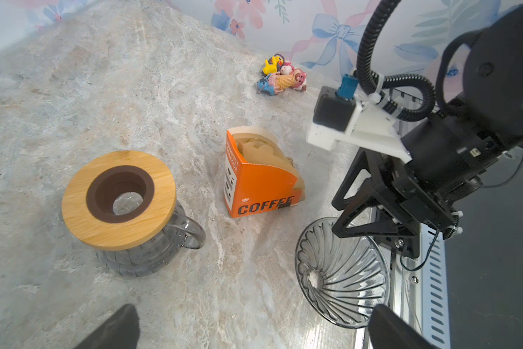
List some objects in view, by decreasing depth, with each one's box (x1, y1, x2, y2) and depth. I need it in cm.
small colorful toy figurine: [262, 54, 285, 76], 52.2 cm
small colorful toy figurine: [257, 69, 307, 95], 49.1 cm
orange coffee filter box: [224, 126, 305, 218], 29.7 cm

